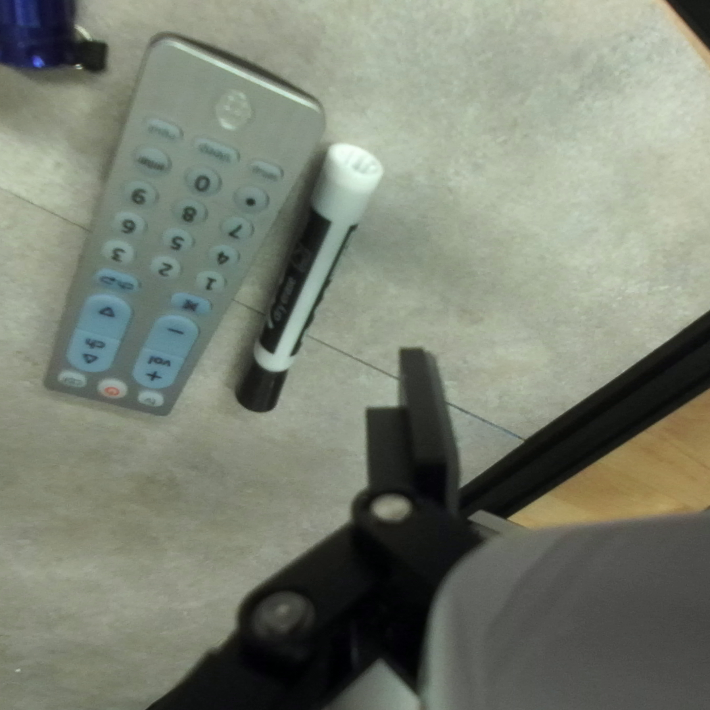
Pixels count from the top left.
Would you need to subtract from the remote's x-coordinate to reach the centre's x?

no

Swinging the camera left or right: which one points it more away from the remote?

right

